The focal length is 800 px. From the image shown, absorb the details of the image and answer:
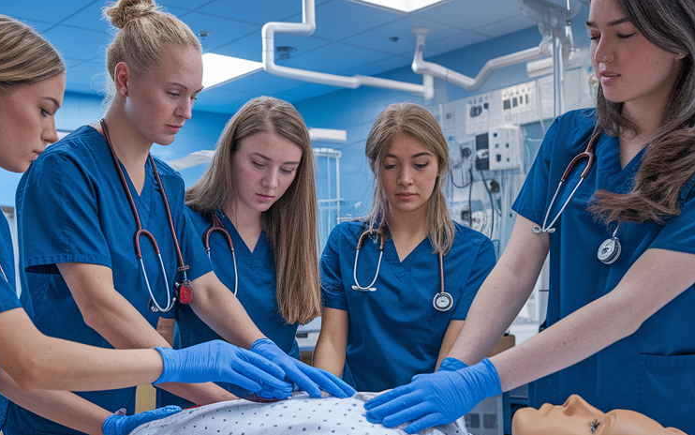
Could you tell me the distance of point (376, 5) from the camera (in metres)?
4.83

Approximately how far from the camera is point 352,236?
196cm

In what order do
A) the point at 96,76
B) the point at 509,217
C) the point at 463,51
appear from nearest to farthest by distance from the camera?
the point at 96,76
the point at 509,217
the point at 463,51

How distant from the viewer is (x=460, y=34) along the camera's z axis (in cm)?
542

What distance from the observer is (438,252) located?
6.11 feet

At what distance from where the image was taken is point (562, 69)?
10.4 ft

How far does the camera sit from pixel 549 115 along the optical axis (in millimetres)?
3326

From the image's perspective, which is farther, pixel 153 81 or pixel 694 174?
pixel 153 81

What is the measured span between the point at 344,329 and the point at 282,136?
48cm

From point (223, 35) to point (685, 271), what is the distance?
4423 millimetres

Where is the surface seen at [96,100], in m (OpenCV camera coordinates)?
(-2.05, -0.95, 6.44)

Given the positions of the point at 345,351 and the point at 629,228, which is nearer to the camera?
the point at 629,228

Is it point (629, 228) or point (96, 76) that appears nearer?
point (629, 228)

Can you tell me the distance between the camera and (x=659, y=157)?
1.26 meters

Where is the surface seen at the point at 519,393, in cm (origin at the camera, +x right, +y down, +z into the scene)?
(57, 58, 269)

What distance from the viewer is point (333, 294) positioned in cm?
191

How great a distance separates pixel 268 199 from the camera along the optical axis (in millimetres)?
1873

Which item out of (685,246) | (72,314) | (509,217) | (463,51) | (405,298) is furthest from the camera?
(463,51)

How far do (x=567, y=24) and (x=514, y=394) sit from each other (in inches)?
56.1

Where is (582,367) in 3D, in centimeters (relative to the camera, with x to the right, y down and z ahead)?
(39, 25, 136)

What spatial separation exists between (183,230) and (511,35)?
4179mm

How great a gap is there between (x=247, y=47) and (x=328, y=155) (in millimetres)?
1684

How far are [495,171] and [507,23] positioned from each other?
1.96m
